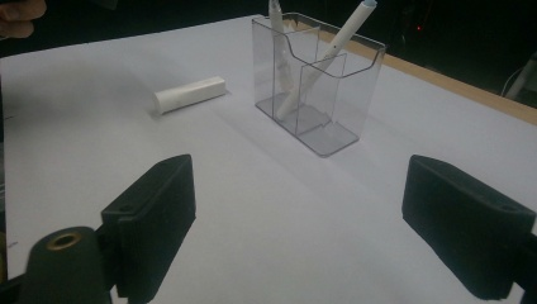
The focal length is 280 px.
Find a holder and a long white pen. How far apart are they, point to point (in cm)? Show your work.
Holder: at (323, 118), depth ≈ 24.6 cm
Long white pen: at (336, 42), depth ≈ 25.9 cm
Gap in the image plane ≈ 7.5 cm
Depth gap = 25.9 - 24.6 = 1.3 cm
Total distance = √(gap in the image plane² + depth gap²) = √(7.5² + 1.3²) = 7.6 cm
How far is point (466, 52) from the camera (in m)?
1.507
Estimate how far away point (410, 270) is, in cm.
18.8
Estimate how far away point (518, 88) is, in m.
1.355
